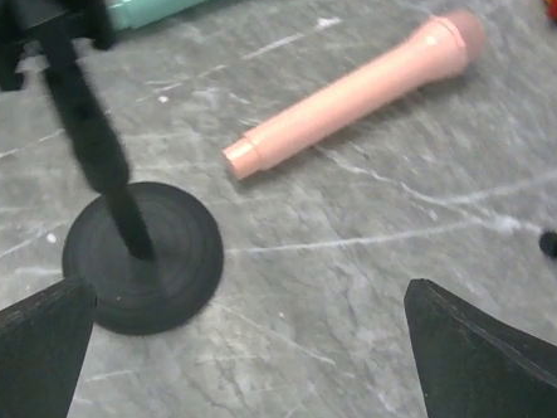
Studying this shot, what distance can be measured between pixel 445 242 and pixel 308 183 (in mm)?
109

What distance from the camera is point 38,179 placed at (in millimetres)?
405

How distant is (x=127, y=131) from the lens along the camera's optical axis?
42.9 centimetres

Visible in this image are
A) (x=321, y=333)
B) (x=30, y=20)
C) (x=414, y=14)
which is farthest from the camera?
(x=414, y=14)

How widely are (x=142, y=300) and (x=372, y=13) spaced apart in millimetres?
329

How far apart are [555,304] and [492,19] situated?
268 millimetres

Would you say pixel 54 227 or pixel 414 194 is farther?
pixel 414 194

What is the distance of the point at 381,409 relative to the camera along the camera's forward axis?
0.340 m

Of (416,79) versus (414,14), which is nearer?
(416,79)

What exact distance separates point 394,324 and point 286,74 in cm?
22.4

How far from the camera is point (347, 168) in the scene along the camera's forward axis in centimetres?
42.3

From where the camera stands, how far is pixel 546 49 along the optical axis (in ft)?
1.605

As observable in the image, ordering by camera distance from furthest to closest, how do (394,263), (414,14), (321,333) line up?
(414,14) > (394,263) > (321,333)

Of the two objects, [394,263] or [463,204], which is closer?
[394,263]

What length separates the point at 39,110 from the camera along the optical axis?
434 mm

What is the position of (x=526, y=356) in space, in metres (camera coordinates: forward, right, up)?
(0.090, 0.041, -0.025)

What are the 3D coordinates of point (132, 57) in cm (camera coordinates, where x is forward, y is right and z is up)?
(46.4, -12.4, 12.8)

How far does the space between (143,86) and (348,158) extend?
0.585 feet

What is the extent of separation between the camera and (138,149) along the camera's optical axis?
0.421 m

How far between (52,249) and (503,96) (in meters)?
0.378

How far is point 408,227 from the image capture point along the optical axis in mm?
402

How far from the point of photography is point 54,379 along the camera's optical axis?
122 mm

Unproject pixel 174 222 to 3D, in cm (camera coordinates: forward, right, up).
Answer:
(37.7, -7.3, -0.9)
